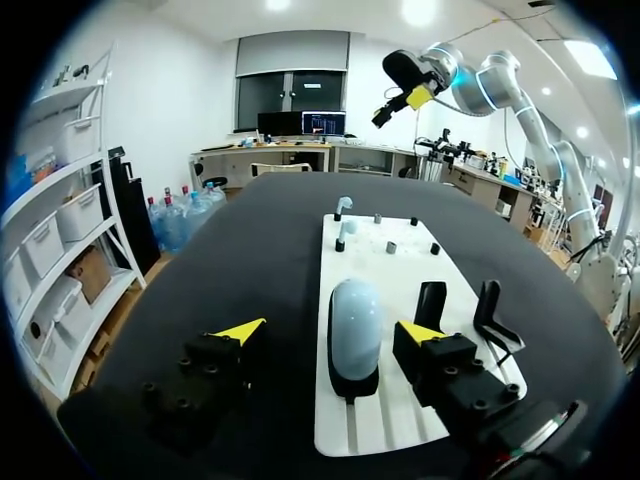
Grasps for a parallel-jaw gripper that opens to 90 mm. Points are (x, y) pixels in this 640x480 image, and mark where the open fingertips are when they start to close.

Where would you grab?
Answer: [[307, 349], [394, 344]]

